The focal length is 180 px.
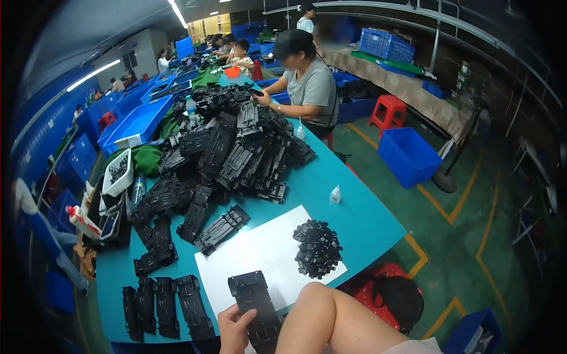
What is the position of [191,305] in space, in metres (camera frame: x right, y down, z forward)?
(-0.265, 0.350, 0.333)

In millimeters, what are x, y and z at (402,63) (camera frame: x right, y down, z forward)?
(1446, -1425, 1720)

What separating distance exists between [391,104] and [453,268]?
1828mm

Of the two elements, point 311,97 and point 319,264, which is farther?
point 311,97

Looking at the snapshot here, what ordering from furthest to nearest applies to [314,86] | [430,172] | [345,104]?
1. [345,104]
2. [430,172]
3. [314,86]

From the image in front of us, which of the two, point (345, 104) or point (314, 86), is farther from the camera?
point (345, 104)

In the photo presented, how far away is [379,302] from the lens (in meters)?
0.519

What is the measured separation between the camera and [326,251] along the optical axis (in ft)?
1.528

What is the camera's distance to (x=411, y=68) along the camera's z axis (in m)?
1.663

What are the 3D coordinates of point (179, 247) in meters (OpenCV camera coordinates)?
(-0.365, 0.240, 0.477)

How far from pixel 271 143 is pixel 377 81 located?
2321mm

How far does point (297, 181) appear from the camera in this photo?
25.97 inches

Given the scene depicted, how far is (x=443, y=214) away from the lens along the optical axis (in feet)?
4.232

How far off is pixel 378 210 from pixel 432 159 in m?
1.522

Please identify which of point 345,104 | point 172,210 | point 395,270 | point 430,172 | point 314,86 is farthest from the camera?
point 345,104

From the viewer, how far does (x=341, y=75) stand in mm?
2870

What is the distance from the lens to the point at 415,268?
101.8cm

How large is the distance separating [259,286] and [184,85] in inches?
67.86

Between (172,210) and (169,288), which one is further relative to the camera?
(172,210)

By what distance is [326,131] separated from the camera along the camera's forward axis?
119.7cm

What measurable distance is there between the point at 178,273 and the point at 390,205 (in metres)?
1.546

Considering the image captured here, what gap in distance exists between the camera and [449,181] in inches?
58.66

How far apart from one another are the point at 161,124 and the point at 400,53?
3.193 meters
